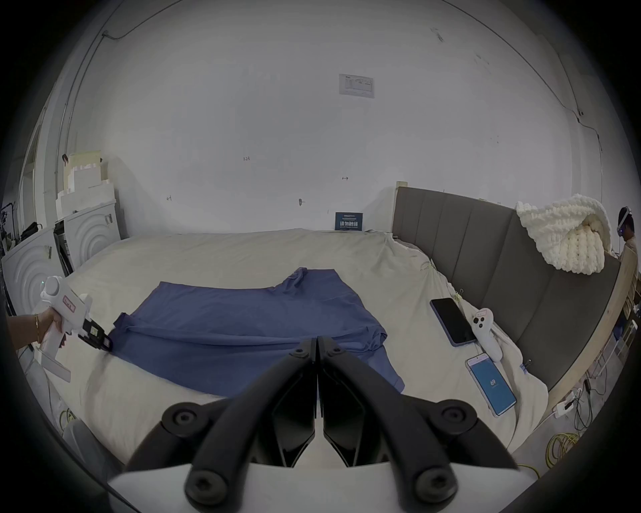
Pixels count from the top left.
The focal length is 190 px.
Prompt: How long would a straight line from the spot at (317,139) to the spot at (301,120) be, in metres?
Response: 0.161 m

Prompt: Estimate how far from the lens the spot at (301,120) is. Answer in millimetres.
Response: 941 mm

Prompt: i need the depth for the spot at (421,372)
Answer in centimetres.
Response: 28.6 cm

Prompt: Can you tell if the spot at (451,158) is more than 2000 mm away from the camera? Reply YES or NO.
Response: NO

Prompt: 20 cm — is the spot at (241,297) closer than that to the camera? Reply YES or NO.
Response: NO

